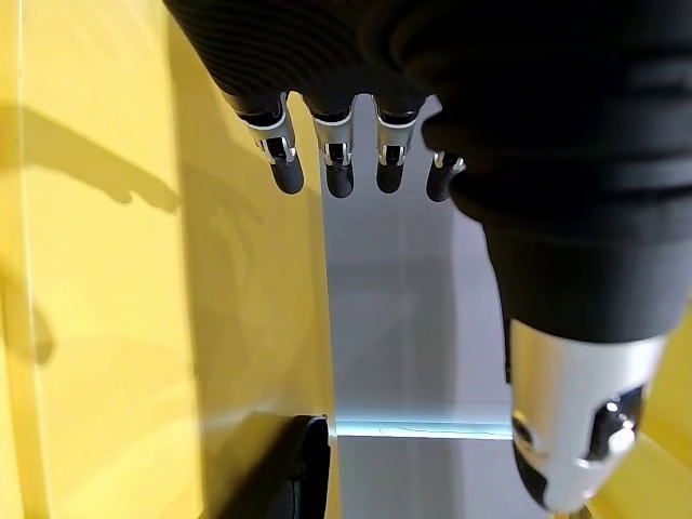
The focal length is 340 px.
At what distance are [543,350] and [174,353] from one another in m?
0.197

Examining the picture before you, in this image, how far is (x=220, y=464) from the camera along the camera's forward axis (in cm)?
23.3

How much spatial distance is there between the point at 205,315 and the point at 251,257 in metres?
0.081

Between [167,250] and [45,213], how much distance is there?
6.4 centimetres

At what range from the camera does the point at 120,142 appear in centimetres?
17.3

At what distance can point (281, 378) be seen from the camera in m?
0.343

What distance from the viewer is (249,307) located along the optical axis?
11.29 inches

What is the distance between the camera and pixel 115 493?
0.155 metres

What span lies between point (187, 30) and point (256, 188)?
0.242 meters

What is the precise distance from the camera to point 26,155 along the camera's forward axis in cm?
13.1

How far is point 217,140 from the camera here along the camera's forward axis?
0.852 ft

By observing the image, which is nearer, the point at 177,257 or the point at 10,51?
the point at 10,51

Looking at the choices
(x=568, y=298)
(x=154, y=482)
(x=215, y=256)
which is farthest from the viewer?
(x=215, y=256)

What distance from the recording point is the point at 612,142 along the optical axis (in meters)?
0.044

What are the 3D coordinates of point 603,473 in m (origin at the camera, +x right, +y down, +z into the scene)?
(0.051, 0.040, 0.069)

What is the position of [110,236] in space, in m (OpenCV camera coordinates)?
(-0.117, -0.021, 0.163)

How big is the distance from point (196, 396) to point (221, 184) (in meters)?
0.154

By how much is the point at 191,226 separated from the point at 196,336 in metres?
0.072

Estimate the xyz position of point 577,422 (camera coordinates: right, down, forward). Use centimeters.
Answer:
(4.2, 2.7, 6.2)

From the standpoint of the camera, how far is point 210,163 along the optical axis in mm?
248

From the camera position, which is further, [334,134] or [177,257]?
[177,257]

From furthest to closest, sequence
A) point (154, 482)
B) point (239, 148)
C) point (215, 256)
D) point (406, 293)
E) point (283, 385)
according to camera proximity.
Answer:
point (406, 293), point (283, 385), point (239, 148), point (215, 256), point (154, 482)
